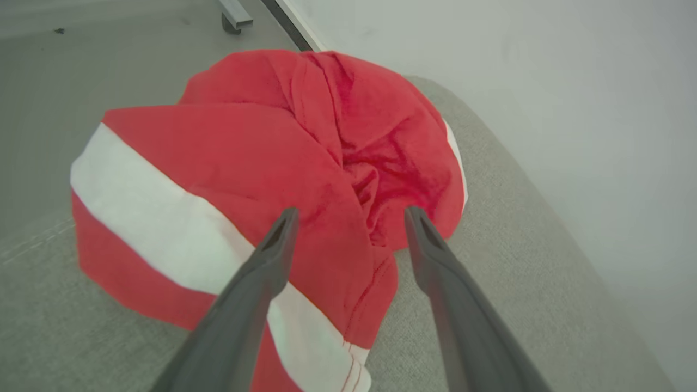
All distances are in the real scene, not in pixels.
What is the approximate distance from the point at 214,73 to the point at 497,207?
0.872 ft

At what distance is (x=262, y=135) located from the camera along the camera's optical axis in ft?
0.48

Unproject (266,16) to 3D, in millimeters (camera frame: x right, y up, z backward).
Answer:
(-205, 475, -631)

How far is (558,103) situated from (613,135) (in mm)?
78

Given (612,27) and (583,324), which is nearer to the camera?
(583,324)

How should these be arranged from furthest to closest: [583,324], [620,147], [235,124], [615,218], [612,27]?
[615,218] > [620,147] > [612,27] > [583,324] > [235,124]

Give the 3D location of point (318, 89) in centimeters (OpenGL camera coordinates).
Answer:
(-1.9, 7.5, -16.5)

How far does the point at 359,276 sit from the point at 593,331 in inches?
11.03

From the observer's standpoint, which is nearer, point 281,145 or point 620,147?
point 281,145

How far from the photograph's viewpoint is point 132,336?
11.3 centimetres

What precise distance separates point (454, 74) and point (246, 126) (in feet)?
1.23

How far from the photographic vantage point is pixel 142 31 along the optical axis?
48.9cm

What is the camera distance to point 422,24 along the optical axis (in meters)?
0.39

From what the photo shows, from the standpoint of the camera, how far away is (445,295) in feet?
0.23

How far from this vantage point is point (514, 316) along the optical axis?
0.20 metres

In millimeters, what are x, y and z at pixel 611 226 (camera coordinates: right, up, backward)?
(384, -28, -363)

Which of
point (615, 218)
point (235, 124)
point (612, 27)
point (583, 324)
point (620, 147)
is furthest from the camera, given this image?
point (615, 218)

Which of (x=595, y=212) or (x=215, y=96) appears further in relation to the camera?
(x=595, y=212)

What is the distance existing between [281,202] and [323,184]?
2.5cm

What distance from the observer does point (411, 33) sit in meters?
0.41

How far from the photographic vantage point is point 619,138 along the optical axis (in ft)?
1.02

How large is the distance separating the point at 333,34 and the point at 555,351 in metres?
0.58

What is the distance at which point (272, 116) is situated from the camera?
152mm
